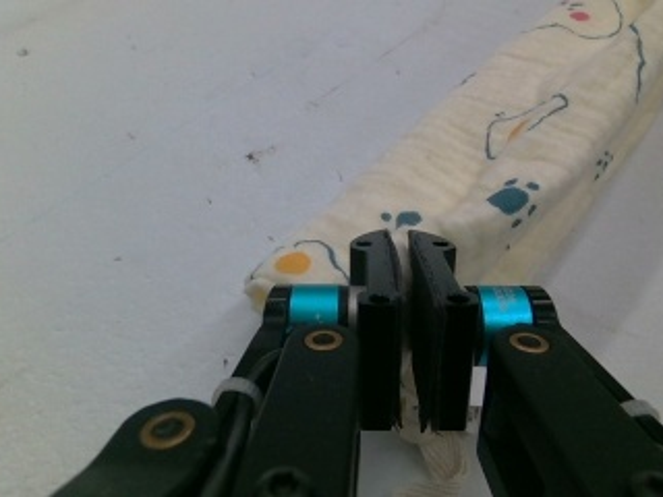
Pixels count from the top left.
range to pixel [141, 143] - 20.0 cm
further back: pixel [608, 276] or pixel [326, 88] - pixel [326, 88]
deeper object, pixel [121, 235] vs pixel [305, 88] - pixel [305, 88]
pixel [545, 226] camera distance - 15.0 cm
